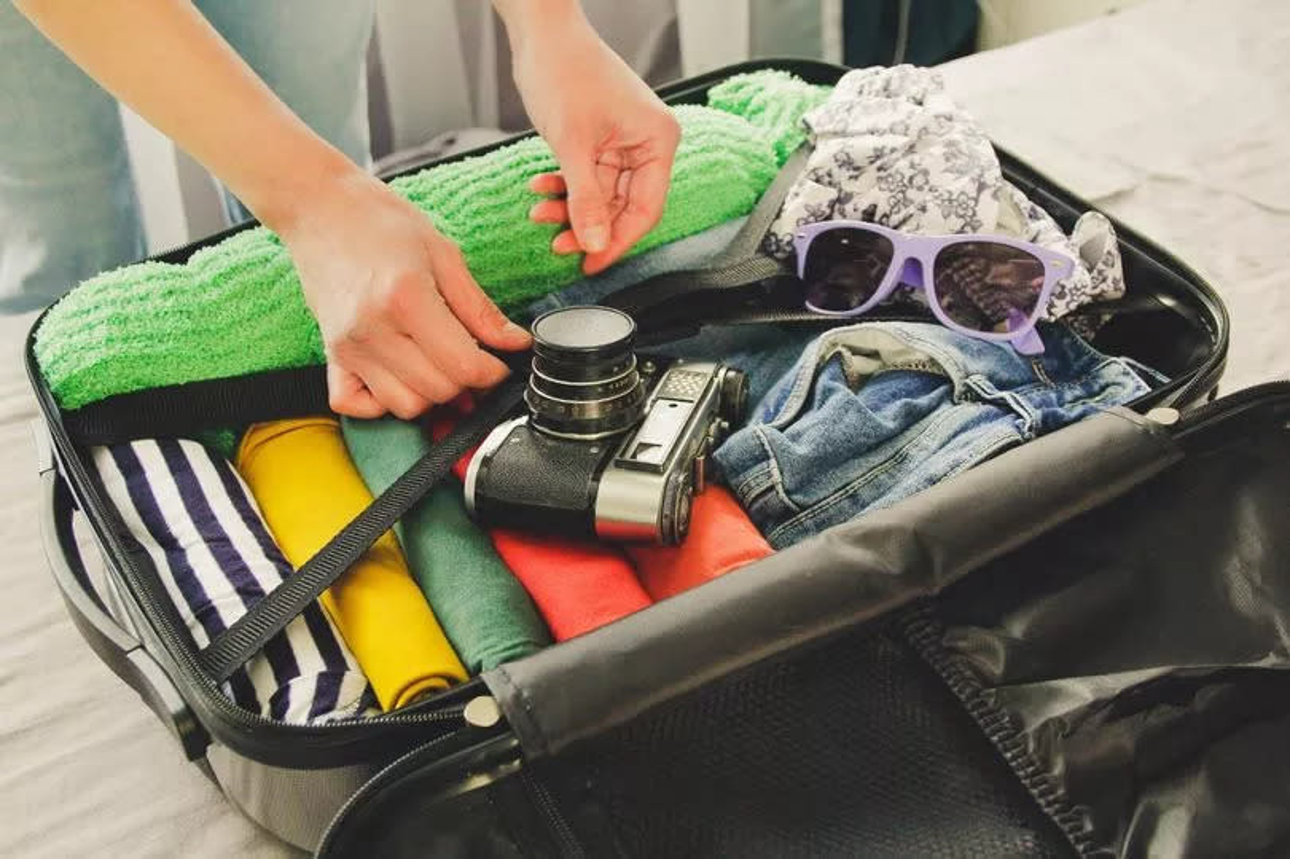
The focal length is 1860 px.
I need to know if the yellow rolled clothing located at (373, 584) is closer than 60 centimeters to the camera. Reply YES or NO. NO.
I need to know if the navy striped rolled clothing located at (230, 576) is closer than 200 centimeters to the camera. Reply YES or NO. YES.
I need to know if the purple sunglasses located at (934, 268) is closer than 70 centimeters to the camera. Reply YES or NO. NO.
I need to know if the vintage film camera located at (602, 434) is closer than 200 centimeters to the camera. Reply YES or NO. YES.
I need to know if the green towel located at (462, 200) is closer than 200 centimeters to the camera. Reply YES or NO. YES.
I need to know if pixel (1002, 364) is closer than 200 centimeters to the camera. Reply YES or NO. YES.
